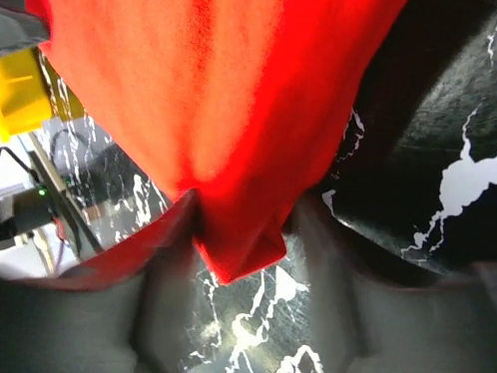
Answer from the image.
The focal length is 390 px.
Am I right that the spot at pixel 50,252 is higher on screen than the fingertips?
No.

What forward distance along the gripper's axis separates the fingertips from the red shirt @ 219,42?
2.2 cm forward.

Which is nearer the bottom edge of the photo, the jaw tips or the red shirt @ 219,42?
The jaw tips.

